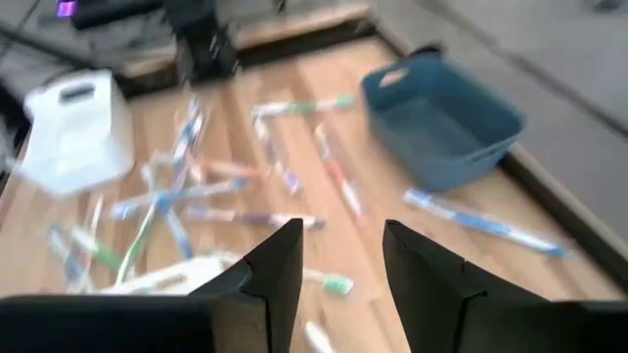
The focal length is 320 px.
Would the hand remain short of the teal bin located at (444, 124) following a 0.2 m forward move along its axis? Answer yes or no.
Answer: yes
I need the approach-axis distance from the fingertips to the toothbrush located at (417, 197).
Answer: around 0.279 m
With respect to the gripper, is the teal bin located on the left or on the right?
Answer: right
Right or left: which way to slide the gripper toward the toothbrush located at (417, 197)?
Answer: right
